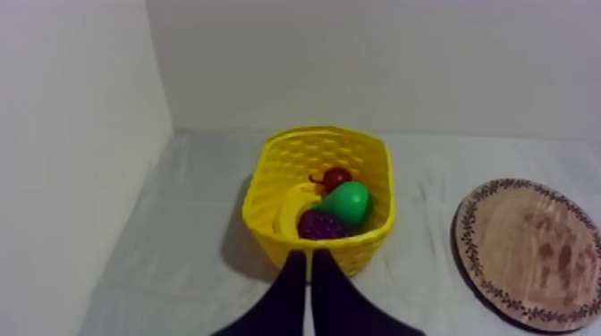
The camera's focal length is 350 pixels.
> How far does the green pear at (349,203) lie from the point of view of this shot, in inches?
19.2 in
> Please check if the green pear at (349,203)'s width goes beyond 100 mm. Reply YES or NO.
NO
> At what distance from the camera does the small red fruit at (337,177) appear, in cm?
56.1 cm
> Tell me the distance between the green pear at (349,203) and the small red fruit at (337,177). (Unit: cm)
8.1 cm
